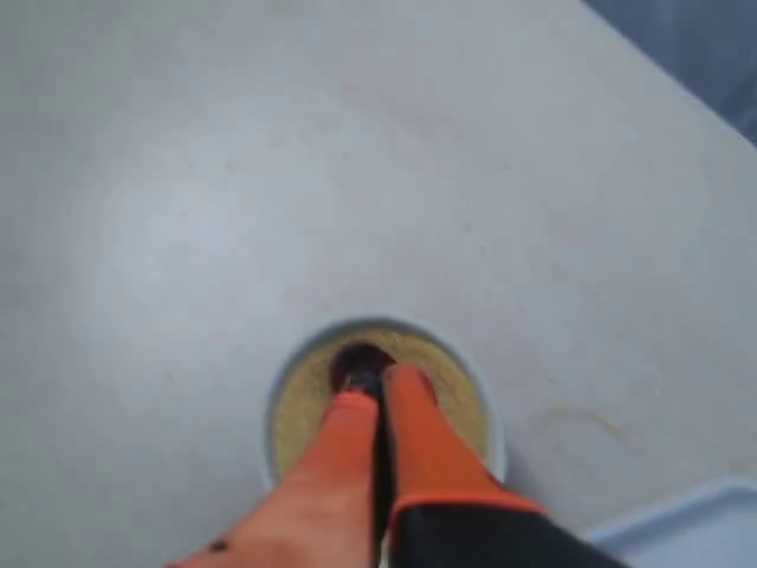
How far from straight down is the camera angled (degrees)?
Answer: 22
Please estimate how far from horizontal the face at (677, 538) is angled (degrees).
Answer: 0
